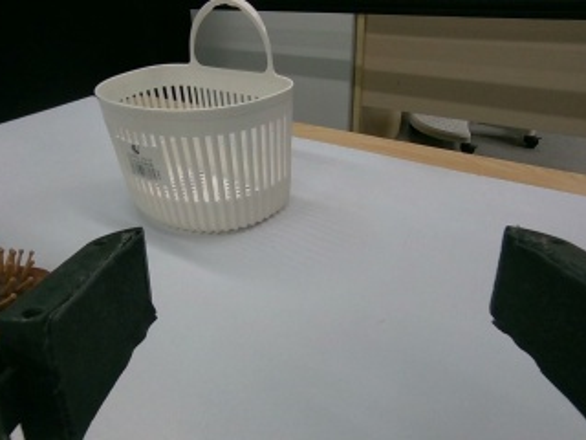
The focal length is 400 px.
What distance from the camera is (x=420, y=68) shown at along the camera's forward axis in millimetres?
1355

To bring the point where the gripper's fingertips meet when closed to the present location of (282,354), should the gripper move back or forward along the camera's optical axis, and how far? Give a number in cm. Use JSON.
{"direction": "forward", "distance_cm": 9.9}

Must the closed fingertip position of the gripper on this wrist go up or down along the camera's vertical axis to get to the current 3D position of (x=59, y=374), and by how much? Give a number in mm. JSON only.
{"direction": "down", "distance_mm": 18}

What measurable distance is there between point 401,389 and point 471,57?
1.326m

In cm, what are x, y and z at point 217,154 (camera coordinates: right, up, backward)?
(-5.1, 4.4, -26.8)

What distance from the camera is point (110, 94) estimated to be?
1.062 ft

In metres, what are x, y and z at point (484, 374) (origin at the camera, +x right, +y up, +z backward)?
(0.095, -0.077, -0.197)

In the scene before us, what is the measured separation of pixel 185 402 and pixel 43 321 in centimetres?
15.0

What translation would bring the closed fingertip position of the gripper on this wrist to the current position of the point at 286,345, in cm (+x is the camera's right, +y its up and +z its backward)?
(-1.0, -6.2, -10.3)

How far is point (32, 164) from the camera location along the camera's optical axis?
1.419 ft

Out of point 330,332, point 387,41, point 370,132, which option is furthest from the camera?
point 370,132

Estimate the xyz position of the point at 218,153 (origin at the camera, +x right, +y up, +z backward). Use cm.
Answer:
(-5.0, 4.5, -26.8)

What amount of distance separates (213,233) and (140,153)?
80 mm

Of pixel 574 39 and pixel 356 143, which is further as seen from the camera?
pixel 574 39

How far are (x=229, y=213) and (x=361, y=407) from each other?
16.5cm

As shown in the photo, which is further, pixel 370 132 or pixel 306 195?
pixel 370 132

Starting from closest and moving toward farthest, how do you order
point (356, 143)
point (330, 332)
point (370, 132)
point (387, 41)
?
point (330, 332) < point (356, 143) < point (387, 41) < point (370, 132)

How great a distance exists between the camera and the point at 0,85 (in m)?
1.256

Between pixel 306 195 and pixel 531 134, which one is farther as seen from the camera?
pixel 531 134

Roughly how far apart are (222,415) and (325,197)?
21.2 centimetres

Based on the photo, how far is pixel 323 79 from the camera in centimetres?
151.1

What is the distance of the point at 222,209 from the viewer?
0.956 ft

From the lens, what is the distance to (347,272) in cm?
26.6

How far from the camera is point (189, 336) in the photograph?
0.223 meters

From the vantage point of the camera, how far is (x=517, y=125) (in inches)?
51.24

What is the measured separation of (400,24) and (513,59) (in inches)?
14.42

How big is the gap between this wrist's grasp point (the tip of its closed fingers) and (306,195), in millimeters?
246
